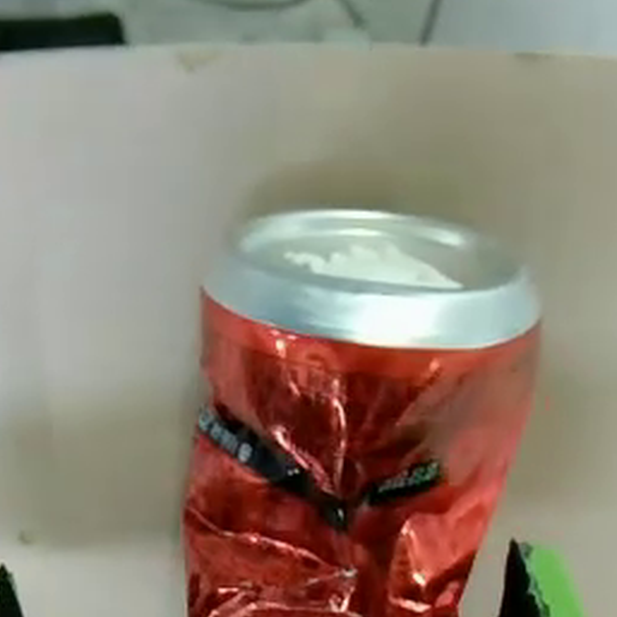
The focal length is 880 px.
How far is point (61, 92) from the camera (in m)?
0.145
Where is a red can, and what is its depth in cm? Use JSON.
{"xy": [368, 358], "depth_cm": 11.4}
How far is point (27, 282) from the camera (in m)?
0.157
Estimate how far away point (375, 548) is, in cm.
12.7
